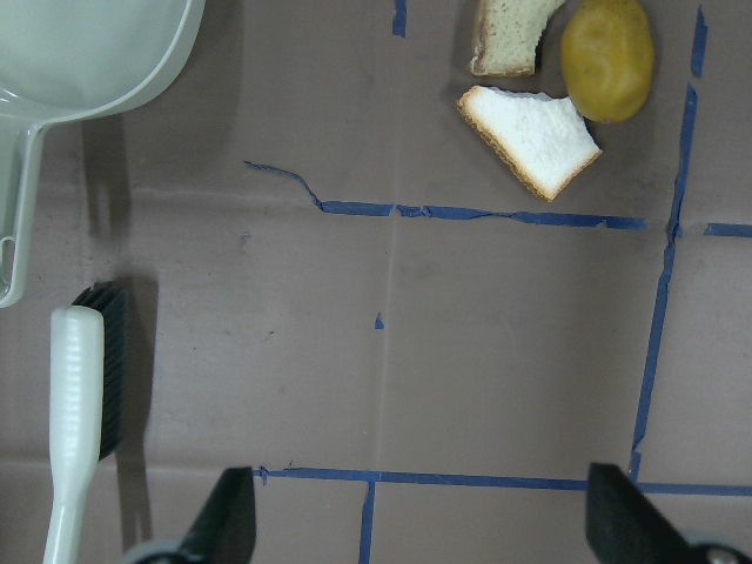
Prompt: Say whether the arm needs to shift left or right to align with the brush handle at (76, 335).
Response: left

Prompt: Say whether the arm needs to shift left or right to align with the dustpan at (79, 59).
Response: left

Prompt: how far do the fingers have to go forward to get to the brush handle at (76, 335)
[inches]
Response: 9.7 inches

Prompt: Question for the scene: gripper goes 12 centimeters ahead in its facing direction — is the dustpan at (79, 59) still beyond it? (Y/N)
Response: Y

